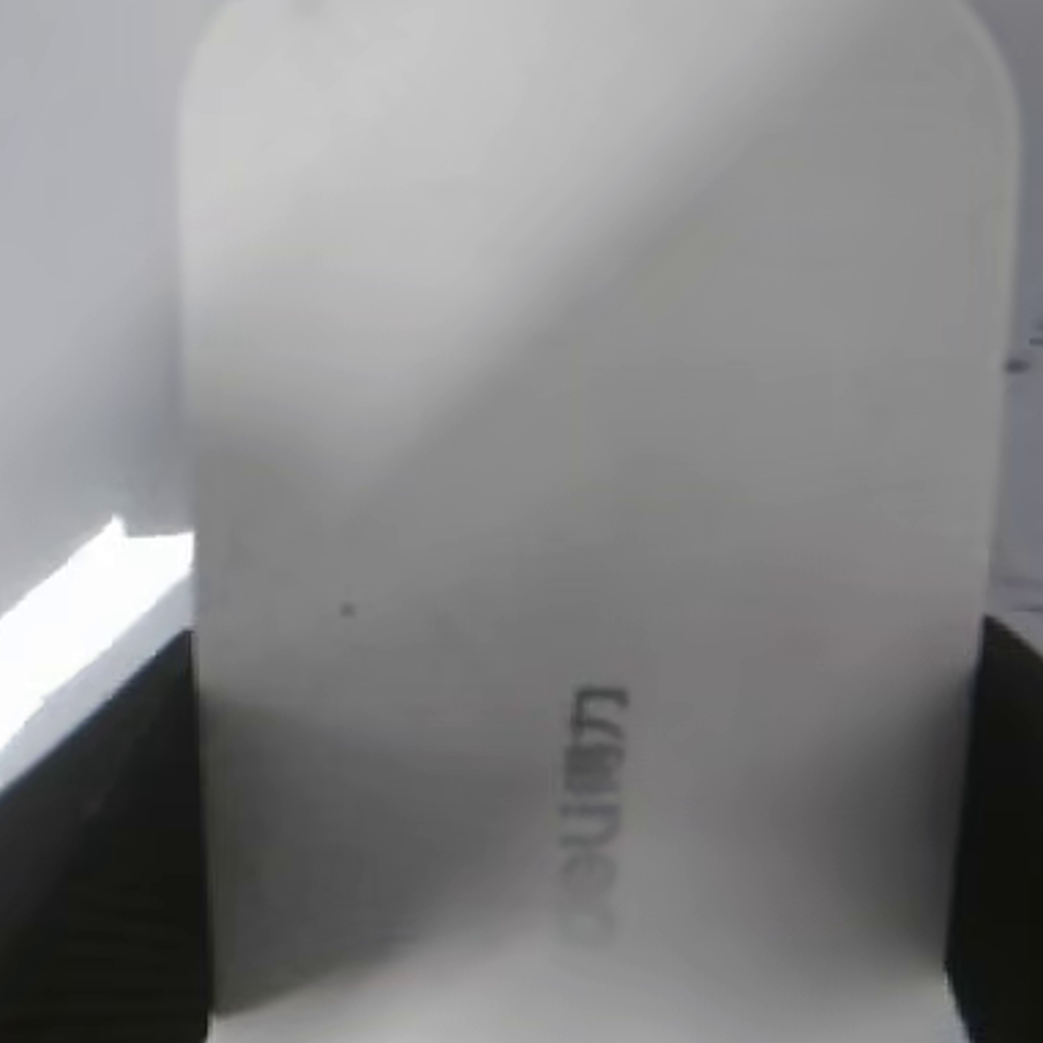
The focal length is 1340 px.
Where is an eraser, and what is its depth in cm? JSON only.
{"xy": [588, 511], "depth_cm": 9.8}
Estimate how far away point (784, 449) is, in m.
0.098
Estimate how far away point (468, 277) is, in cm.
9.5
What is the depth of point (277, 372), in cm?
9.6
